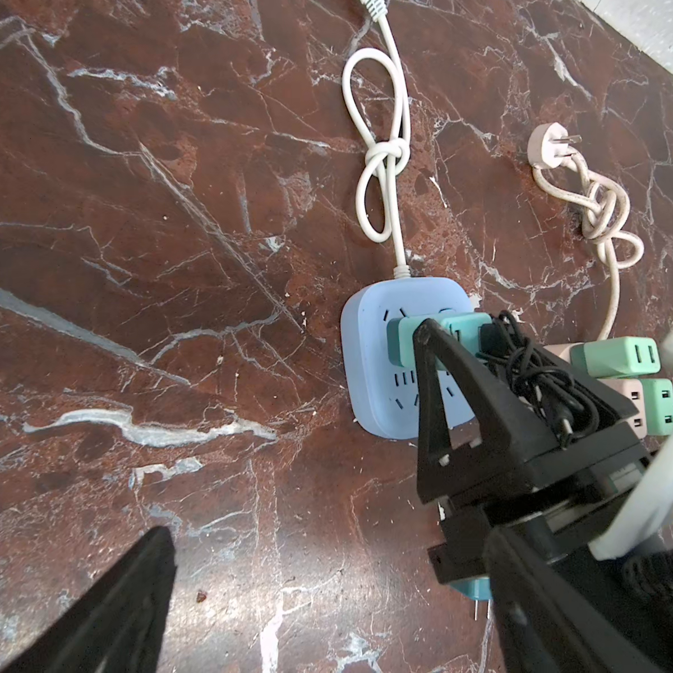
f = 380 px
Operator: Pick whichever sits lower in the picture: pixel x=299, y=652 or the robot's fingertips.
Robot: Pixel x=299, y=652.
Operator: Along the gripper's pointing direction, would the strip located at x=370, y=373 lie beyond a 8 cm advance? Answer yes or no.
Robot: Yes.
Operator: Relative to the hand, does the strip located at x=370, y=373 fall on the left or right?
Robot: right
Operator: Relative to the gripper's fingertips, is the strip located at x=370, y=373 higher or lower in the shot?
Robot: Higher.
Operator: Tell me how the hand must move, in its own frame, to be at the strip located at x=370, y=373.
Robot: Right 2.6 cm, then down 3.9 cm, then forward 13.9 cm.
